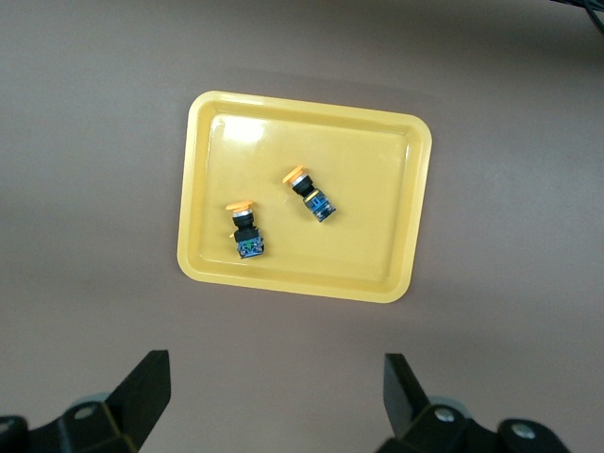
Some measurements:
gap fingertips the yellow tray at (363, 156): 409 mm
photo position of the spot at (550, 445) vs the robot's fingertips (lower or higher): lower
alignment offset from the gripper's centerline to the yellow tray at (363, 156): 100 mm to the right, then 120 mm up
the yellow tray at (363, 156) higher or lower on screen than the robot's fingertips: higher
